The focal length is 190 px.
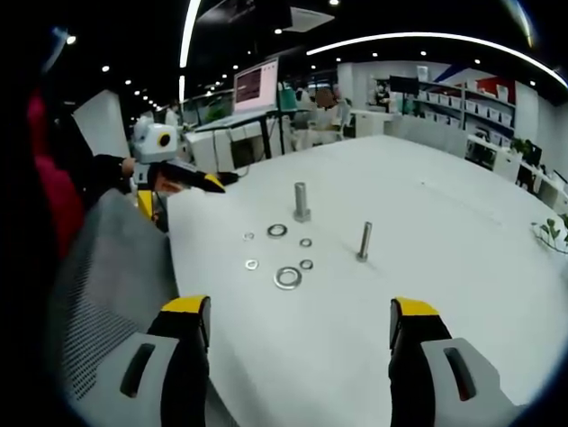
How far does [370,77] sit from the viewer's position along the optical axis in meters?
3.380

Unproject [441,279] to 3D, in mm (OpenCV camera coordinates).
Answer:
(214, 90, 182)

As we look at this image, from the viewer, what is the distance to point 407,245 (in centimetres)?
24.9

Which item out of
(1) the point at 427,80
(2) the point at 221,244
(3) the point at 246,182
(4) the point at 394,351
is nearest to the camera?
(4) the point at 394,351

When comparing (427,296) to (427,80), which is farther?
(427,80)

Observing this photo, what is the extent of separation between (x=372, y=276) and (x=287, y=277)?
4.35 inches

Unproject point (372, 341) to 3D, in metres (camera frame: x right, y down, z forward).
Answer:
(0.088, 0.130, 0.146)

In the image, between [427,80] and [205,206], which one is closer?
[205,206]

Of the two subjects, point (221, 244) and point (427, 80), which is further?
point (427, 80)

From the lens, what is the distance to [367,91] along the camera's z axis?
141.43 inches

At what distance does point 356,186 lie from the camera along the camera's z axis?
432 mm

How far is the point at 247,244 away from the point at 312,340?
0.183m

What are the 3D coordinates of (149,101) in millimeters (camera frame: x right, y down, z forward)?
(-3680, -3057, 3551)

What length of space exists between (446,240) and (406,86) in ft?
11.842

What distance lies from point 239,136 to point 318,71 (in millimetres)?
3916

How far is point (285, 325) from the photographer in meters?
0.180

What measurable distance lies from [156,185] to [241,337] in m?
0.296

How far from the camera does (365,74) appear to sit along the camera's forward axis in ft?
11.241

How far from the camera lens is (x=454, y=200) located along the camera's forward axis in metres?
0.334

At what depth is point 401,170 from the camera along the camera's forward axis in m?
0.502

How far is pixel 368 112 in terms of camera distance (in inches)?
106.35

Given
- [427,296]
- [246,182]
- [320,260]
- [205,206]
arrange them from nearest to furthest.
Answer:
[427,296] < [320,260] < [205,206] < [246,182]

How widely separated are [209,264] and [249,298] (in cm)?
9.6
